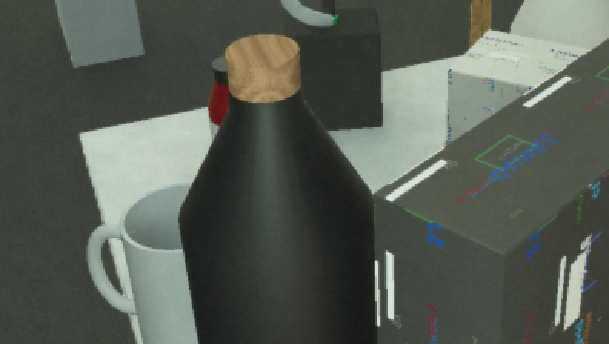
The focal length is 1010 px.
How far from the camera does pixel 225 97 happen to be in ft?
2.737

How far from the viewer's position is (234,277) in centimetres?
42.5

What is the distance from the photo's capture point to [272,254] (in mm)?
418

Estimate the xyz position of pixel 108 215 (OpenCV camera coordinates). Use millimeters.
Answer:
(-166, 37, 870)

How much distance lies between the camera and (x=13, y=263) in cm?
227.1

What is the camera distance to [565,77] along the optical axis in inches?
16.51

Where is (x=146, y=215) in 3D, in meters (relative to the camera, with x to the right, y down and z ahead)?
(-0.107, 0.030, 0.694)

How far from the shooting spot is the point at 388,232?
361mm

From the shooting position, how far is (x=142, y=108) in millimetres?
2833

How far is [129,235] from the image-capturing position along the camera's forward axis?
679 mm

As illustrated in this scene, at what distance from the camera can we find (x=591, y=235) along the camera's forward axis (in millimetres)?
368
